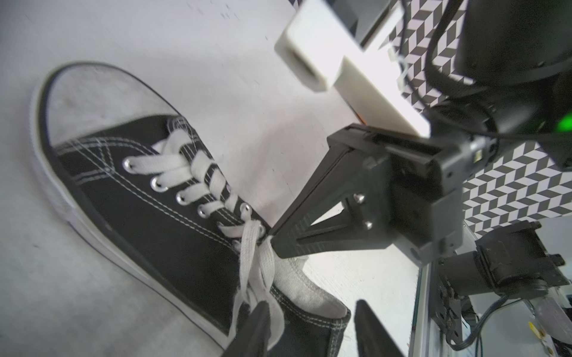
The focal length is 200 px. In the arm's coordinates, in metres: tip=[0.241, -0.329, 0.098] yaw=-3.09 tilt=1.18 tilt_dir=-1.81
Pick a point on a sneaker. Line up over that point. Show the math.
Sneaker: at (139, 210)
Where the gripper would land: (235, 316)
Error right in the image ≈ -0.080 m
Error up in the image ≈ 0.046 m
Image right, in the arm's axes = (cos(yaw), sin(yaw)) = (cos(-3.09), sin(-3.09)) = (-0.999, -0.052)
Image up, in the arm's axes = (-sin(yaw), cos(yaw)) = (0.052, -0.999)
Move = error right · image right + error up · image up = -0.080 · (-0.999, -0.052) + 0.046 · (0.052, -0.999) = (0.082, -0.042) m
Target = tip + move = (0.241, -0.329) + (0.082, -0.042) = (0.323, -0.371) m
Length of the move = √(0.082² + (-0.042)²) = 0.092 m
Lined up before moving (within 0.02 m)? 0.092 ≥ 0.02, so no
